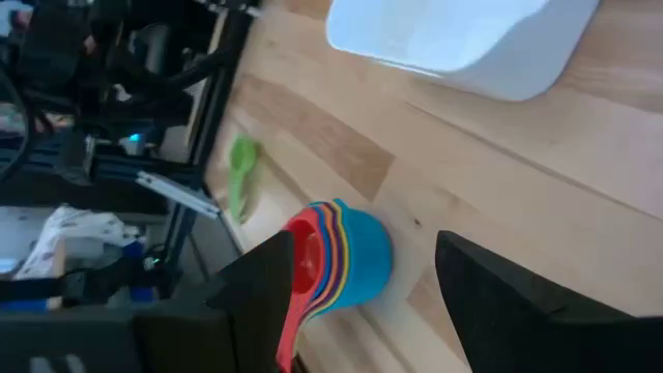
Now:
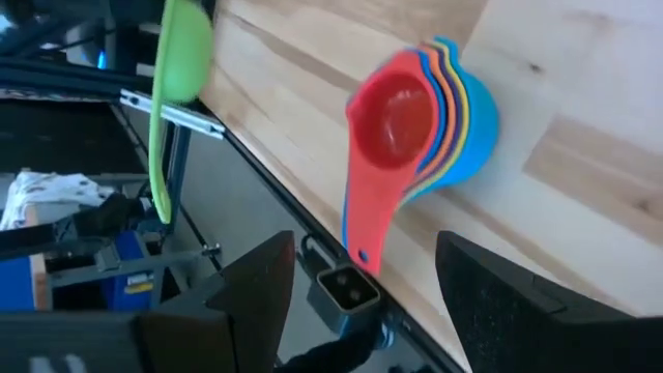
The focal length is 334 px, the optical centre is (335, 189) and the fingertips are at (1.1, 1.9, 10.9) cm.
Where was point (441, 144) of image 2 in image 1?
[328, 279]
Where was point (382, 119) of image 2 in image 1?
[305, 248]
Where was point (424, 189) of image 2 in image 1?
[320, 309]
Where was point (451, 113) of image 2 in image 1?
[335, 258]
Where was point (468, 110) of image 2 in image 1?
[348, 255]
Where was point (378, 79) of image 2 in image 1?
[297, 221]
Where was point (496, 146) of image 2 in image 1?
[391, 276]
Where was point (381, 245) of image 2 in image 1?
[291, 354]
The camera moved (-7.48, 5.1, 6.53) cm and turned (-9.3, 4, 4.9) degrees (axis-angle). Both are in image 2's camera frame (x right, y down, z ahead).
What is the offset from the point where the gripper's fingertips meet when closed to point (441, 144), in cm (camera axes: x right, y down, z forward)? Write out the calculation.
In image 1: (328, 279)
Lens distortion: small
Corrected for the turn = (328, 279) rotated by (9.3, -4, -4.9) degrees = (310, 224)
Shift in x = 310 - 441 = -131 px
Pixels from centre = 310 - 335 = -25 px
Depth = (focal length * move right - pixels from centre * move ahead) / shift = (334 * (-7.48) - (-25) * 6.53) / (-131) = (-2498.32 - (-163.25)) / (-131) = -2335.07 / (-131) = 17.8 cm
Right of the camera = (x - centre x) * depth / focal length = (441 - 335) * 17.8 / 334 = 5.6 cm
Down from the camera = (y - centre y) * depth / focal length = (144 - 189) * 17.8 / 334 = -2.4 cm
From the fingertips = (right, down, depth) - fingertips = (5.6, -2.4, 17.8) - (1.1, 1.9, 10.9) = (4.5, -4.3, 6.9) cm
If I closed now, would that point be between the fingertips? no
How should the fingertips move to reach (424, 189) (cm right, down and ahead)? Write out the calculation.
In image 1: (320, 309)
Lens distortion: small
Corrected for the turn = (320, 309) rotated by (9.3, -4, -4.9) degrees = (305, 253)
Shift in x = 305 - 424 = -119 px
Pixels from centre = 305 - 335 = -30 px
Depth = (focal length * move right - pixels from centre * move ahead) / shift = (334 * (-7.48) - (-30) * 6.53) / (-119) = (-2498.32 - (-195.9)) / (-119) = -2302.42 / (-119) = 19.3 cm
Right of the camera = (x - centre x) * depth / focal length = (424 - 335) * 19.3 / 334 = 5.1 cm
Down from the camera = (y - centre y) * depth / focal length = (189 - 189) * 19.3 / 334 = 0.0 cm
From the fingertips = (right, down, depth) - fingertips = (5.1, 0.0, 19.3) - (1.1, 1.9, 10.9) = (4.0, -1.9, 8.4) cm
If I closed now, would that point be between the fingertips? no
